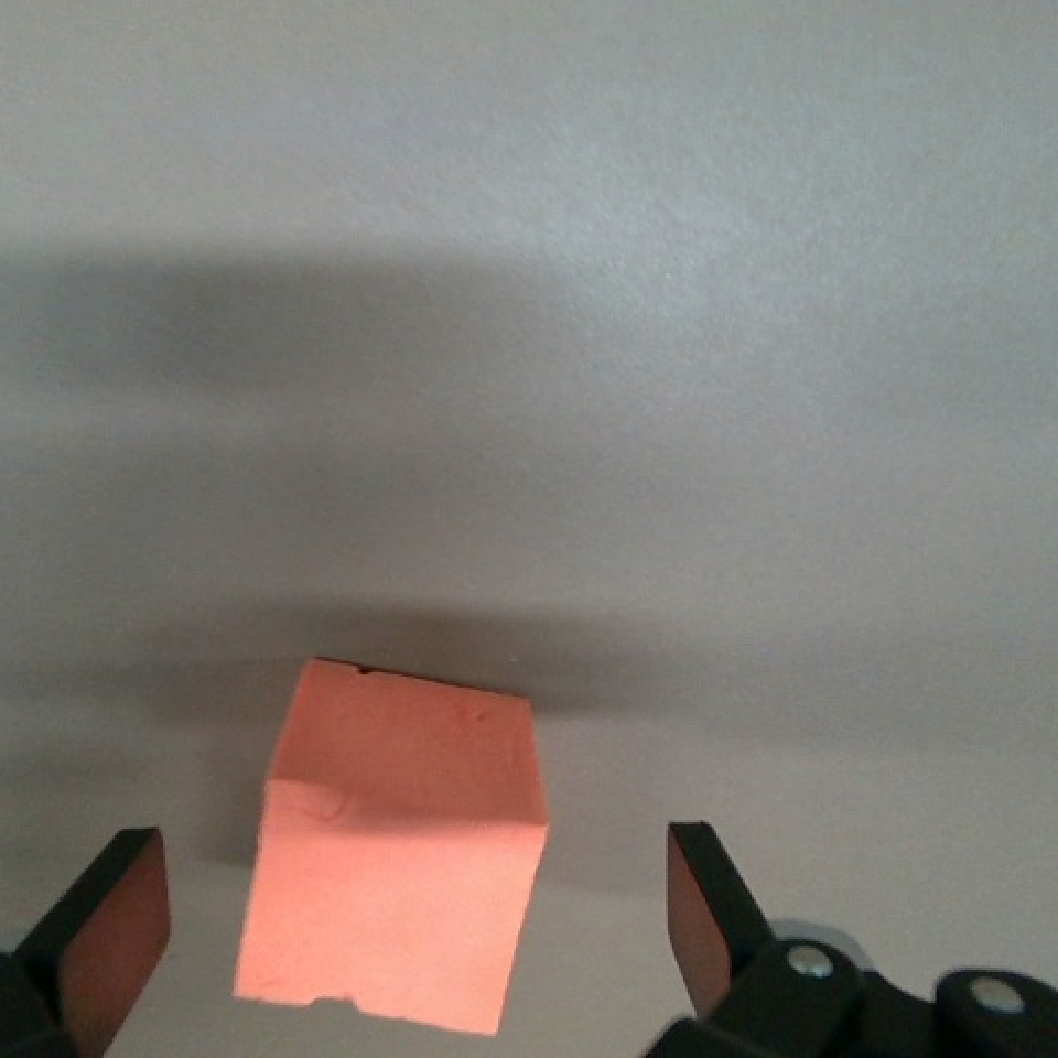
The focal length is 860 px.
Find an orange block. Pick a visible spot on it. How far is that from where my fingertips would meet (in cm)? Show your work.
Where the fingertips would meet: pixel (418, 843), depth ≈ 16.4 cm
Orange block: pixel (400, 873), depth ≈ 18.9 cm
Ahead = object depth − fingertip depth = 18.9 − 16.4 = 2.5 cm
Right of the fingertips ≈ -0.6 cm
Down from the fingertips ≈ 1.6 cm
Distance = √(ahead² + right² + down²) = √(2.5² + (-0.6)² + 1.6²) = 3.0 cm
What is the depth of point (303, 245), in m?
0.208
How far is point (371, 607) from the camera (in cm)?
23.4
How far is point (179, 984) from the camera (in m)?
0.269
